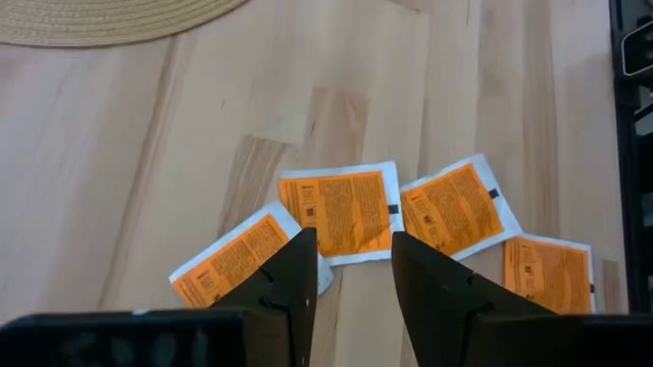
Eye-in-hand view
Under 30 cm from the camera, point (495, 197)? Answer yes or no.
Answer: yes
If I'm looking through this camera, how far away is point (78, 309)?
Answer: 18.6 cm
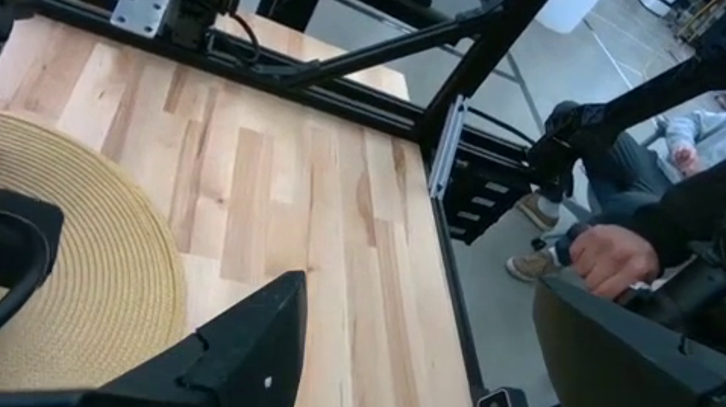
Under 60 cm from the camera, point (588, 121)? Answer yes or no.
Answer: no
If I'm looking through this camera, how far away is point (106, 130)?
Answer: 51.5 cm
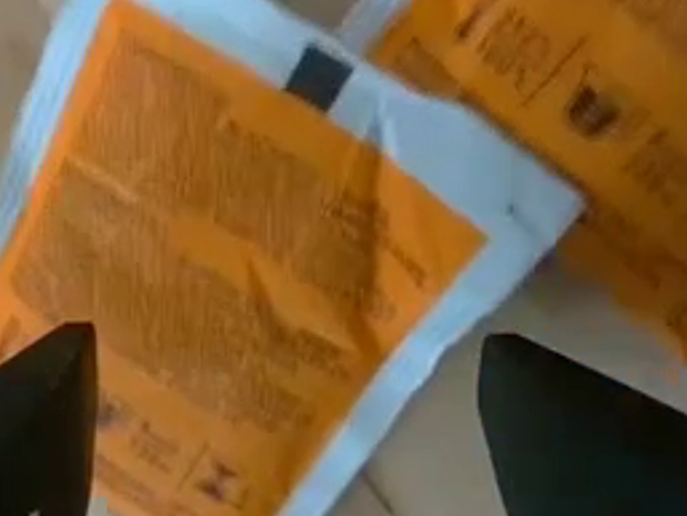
Under 20 cm from the camera, point (108, 239)? Answer yes or no.
Answer: yes
If I'm looking through this camera, how far away is point (415, 503)?
Answer: 13.1 cm
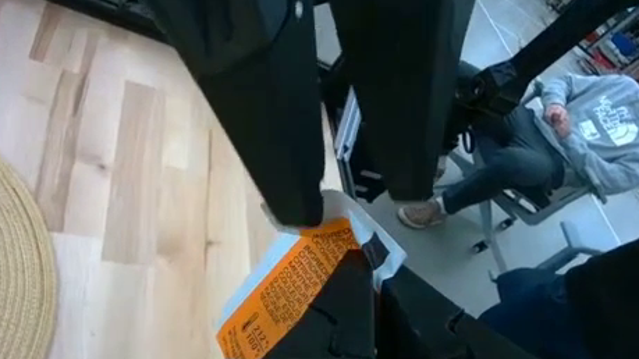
Under 18 cm from the camera, point (60, 259)? Answer yes or no.
Answer: no
If I'm looking through this camera, how far away is point (98, 209)?
Answer: 39.3 cm
